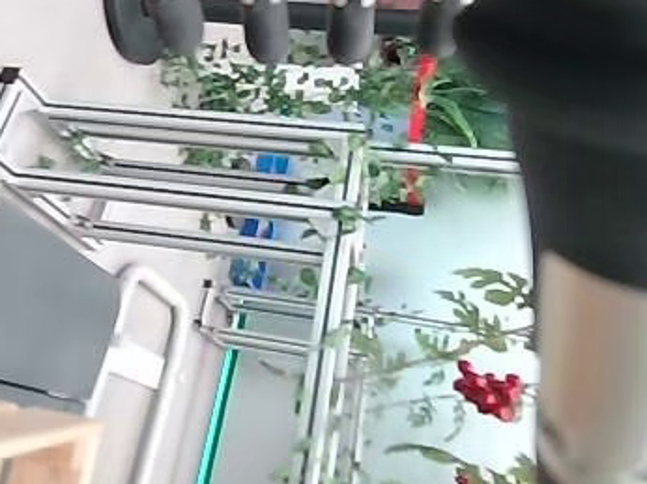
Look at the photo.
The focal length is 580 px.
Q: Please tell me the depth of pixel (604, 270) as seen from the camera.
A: Approximately 2.8 in.
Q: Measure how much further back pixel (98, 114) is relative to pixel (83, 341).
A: Approximately 18.2 in.
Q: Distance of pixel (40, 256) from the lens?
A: Approximately 20.0 in.
